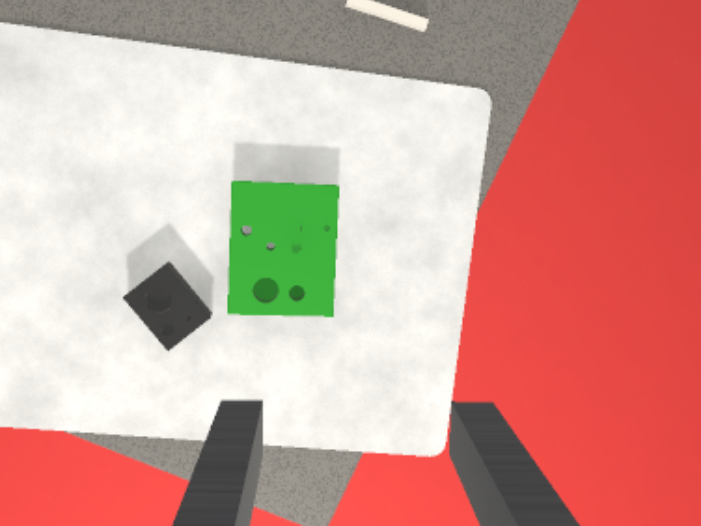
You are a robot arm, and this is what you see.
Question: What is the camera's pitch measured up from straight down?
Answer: Roughly 12 deg

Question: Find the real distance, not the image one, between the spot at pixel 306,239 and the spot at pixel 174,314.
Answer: Roughly 0.13 meters

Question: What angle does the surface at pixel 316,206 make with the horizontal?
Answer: Roughly 0 deg

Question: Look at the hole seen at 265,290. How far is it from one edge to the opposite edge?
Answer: Roughly 0.02 meters

